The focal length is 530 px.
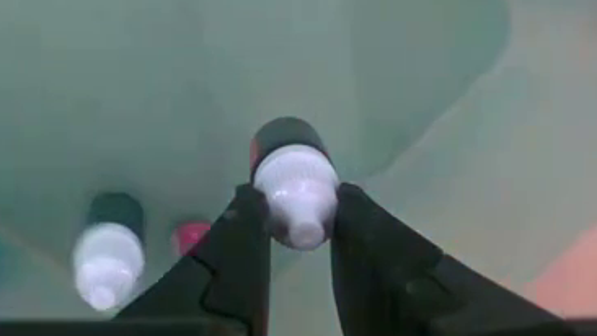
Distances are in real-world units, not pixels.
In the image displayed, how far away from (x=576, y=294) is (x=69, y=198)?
8.05 inches

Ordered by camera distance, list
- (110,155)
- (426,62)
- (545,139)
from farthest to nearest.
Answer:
(545,139) > (426,62) > (110,155)

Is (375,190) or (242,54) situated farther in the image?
(375,190)

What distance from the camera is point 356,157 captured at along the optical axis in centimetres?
18.5

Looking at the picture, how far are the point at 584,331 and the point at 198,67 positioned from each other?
140 mm

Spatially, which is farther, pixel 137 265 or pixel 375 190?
pixel 375 190

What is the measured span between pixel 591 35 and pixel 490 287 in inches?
6.54

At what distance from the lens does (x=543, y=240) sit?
22.0 cm

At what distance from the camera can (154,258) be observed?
0.574 ft

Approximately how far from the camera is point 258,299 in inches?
2.63

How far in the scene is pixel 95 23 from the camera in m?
0.148

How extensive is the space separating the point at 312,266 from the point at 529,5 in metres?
0.118

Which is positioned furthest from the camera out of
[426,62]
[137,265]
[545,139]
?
[545,139]

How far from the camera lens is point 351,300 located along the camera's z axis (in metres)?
0.090

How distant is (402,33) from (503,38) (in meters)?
0.038

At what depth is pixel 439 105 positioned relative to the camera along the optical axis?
188 millimetres

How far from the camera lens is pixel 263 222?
8.7cm

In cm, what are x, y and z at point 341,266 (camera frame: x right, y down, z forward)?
(0.7, 1.7, 9.6)

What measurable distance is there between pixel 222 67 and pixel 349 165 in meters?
0.056

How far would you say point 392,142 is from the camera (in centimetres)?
18.7

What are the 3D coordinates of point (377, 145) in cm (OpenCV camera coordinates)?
(2.7, -0.8, 18.6)

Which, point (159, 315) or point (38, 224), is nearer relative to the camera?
point (159, 315)

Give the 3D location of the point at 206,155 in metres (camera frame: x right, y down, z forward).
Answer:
(-0.030, -0.004, 0.169)
